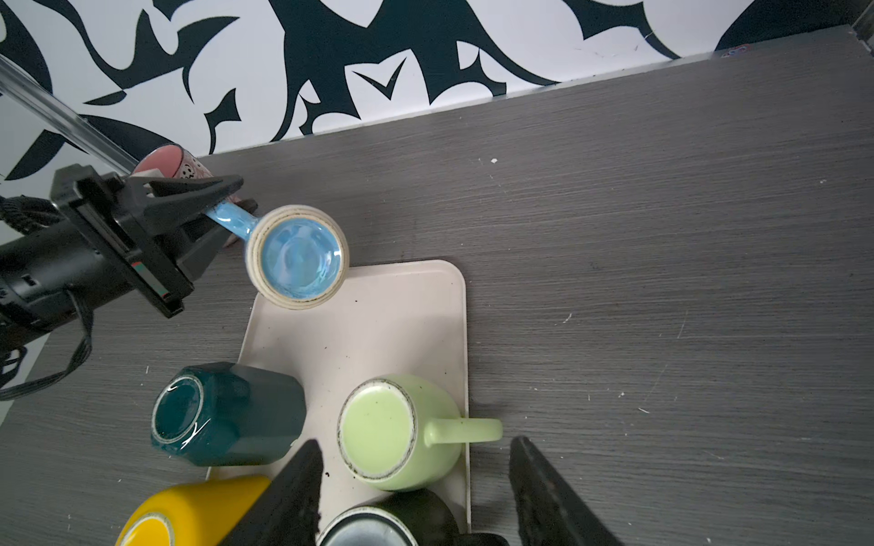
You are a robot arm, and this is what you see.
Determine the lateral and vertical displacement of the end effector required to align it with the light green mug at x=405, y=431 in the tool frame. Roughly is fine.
left: 1 centimeter / down: 8 centimeters
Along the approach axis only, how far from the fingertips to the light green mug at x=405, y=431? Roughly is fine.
around 7 centimeters
